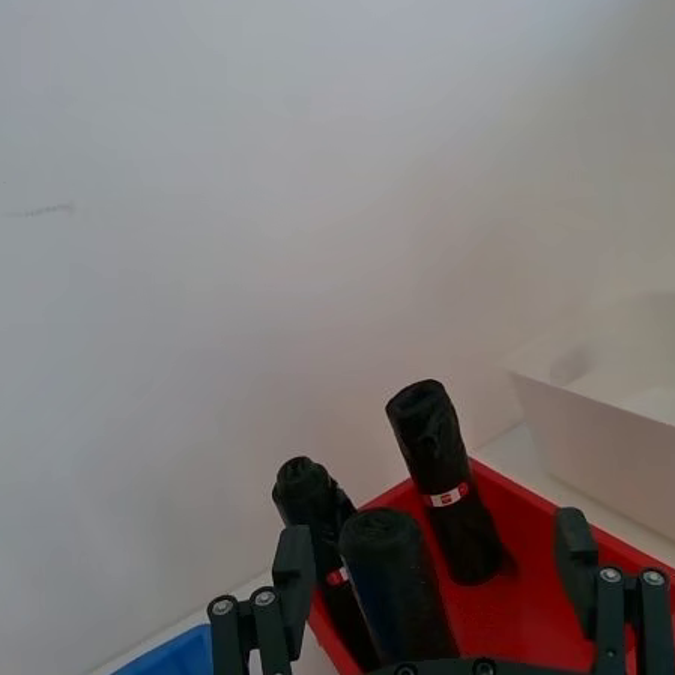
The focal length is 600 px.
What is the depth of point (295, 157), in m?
0.491
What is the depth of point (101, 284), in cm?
43.9
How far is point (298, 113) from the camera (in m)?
0.486
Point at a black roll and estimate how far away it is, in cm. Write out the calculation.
Location: (421, 411)
Edge pixels: (420, 493), (471, 474)
Size in pixels = √((471 - 420)² + (493 - 474)²) = 54 px
True size ≈ 3.9 cm
Depth = focal length · true size / size in pixels = 600 · 3.9 / 54 = 43.3 cm
